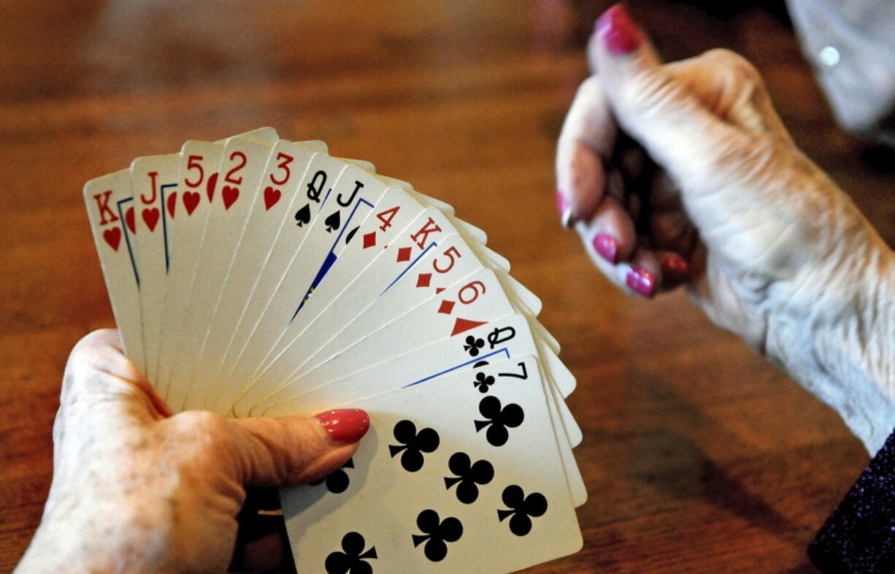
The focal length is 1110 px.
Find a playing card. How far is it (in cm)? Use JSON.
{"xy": [436, 367], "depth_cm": 32.6}
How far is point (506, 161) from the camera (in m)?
0.479
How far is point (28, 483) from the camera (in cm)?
35.4
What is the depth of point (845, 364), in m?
0.373
